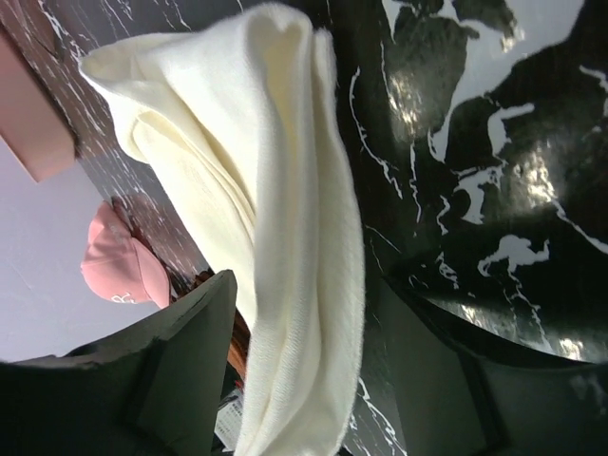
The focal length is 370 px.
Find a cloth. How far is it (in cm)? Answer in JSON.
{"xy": [226, 106], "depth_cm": 12.0}
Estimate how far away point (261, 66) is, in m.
0.10
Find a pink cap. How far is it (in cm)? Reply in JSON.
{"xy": [121, 271], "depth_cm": 65.5}
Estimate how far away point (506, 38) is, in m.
0.07
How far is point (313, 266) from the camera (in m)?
0.12
